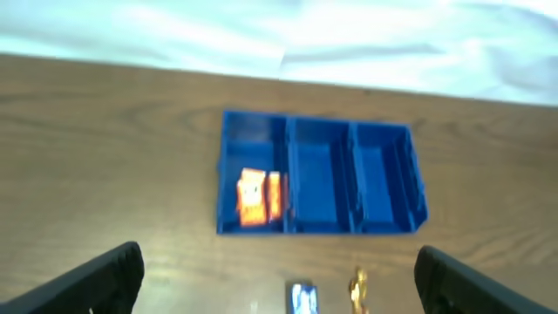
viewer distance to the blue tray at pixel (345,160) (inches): 17.4
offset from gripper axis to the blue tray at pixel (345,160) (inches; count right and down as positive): (+3.6, +5.0)
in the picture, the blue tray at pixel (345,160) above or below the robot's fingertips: above
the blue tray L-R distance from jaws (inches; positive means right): +3.6
